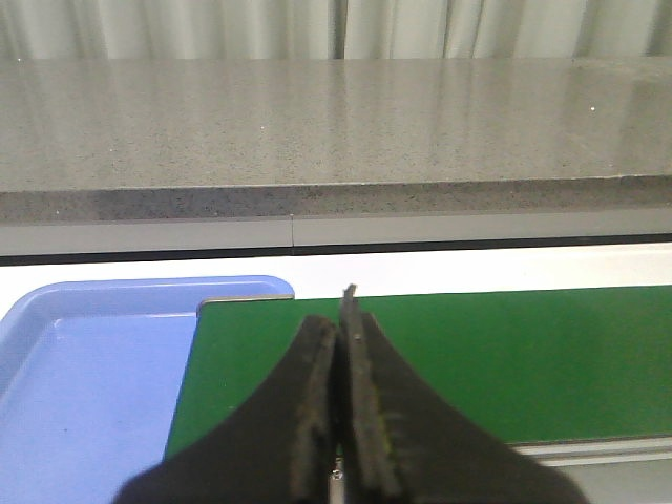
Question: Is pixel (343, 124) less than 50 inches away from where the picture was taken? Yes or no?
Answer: yes

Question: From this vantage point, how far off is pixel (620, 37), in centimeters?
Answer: approximately 119.5 centimeters

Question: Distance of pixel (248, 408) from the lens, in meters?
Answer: approximately 0.078 meters

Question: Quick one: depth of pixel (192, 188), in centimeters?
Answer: approximately 55.9 centimeters

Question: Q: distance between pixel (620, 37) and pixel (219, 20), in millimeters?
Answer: approximately 907 millimeters

